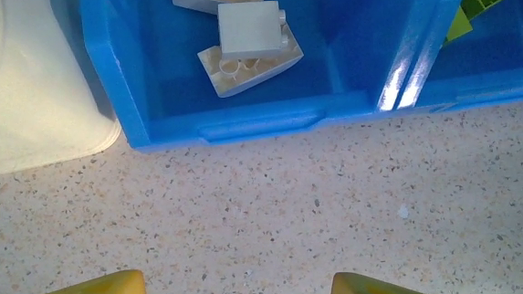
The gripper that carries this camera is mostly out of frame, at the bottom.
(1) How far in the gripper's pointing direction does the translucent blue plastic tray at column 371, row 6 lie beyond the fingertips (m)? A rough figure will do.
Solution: 0.14 m
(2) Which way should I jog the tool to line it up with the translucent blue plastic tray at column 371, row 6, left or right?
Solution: right
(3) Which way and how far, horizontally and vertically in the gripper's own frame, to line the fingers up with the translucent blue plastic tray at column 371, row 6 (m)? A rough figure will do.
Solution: right by 0.07 m, then up by 0.06 m
